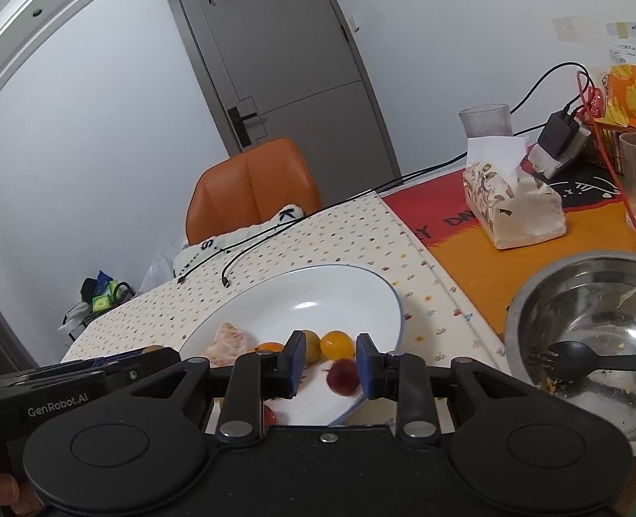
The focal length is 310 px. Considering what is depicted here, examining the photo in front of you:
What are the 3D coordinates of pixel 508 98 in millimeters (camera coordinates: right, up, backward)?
(500, 430, -638)

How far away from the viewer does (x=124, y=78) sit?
52.68 inches

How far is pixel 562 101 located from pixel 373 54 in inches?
44.88

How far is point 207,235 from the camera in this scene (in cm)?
95.4

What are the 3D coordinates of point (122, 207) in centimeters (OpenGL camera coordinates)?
(-120.0, 31.4, -163.6)

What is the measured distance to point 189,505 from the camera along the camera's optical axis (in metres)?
0.035

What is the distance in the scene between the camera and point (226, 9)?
1.276 m

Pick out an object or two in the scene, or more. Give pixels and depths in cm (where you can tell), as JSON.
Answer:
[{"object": "white plate", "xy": [354, 289], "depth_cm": 27.5}, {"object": "dark red round fruit", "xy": [342, 377]}]

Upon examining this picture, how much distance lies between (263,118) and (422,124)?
0.849 meters

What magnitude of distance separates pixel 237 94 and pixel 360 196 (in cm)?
131.6

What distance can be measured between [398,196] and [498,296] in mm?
317

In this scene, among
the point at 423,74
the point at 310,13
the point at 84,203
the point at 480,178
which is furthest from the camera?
the point at 84,203

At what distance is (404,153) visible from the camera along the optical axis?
159.2 centimetres

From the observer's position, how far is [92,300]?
63.81 inches

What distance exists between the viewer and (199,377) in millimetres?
78

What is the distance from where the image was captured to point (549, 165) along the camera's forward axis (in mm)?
365

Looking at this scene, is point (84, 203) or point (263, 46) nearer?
point (263, 46)

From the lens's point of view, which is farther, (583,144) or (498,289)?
(583,144)
